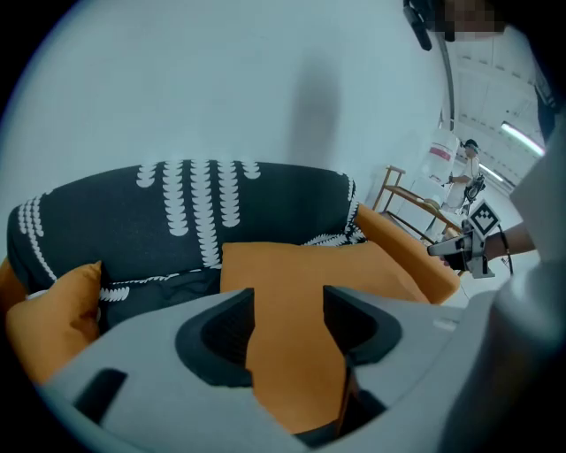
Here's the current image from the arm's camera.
Q: Which is closer: the cushion at 301,265, the spot at 406,217?
A: the cushion at 301,265
Q: Which is closer: the spot at 175,276, the spot at 317,201?
A: the spot at 175,276
Q: Which is closer: the spot at 322,103, the spot at 174,229?
A: the spot at 174,229
